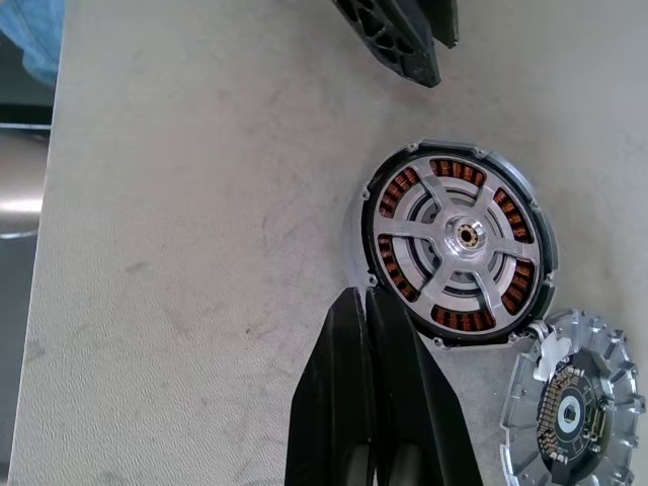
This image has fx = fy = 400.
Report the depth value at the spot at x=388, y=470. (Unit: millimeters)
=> Roughly 60 millimeters.
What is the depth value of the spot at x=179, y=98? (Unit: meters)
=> Roughly 0.157 meters from the viewpoint.
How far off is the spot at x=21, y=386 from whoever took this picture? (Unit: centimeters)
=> Estimated at 11.7 centimeters.
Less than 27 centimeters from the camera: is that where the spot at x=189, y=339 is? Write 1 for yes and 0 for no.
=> 1
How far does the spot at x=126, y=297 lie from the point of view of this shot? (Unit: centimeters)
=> Maybe 13.1 centimeters.
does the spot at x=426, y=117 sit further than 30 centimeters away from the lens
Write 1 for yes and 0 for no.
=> 0
